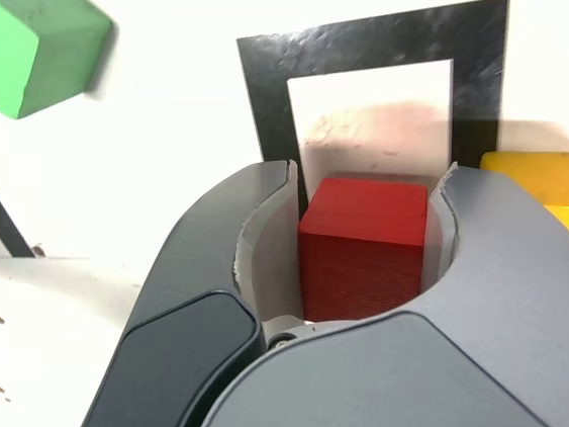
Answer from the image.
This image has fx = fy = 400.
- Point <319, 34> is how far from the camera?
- approx. 14.4 centimetres
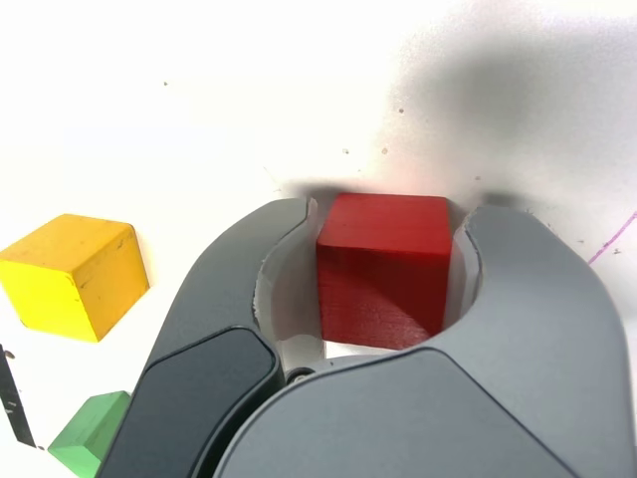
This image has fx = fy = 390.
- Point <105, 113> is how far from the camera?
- approx. 15.6 centimetres
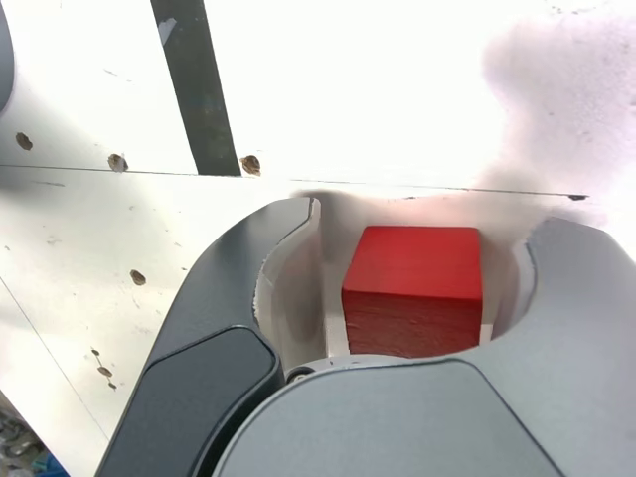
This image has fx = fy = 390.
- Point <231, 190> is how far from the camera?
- approx. 15.9 centimetres
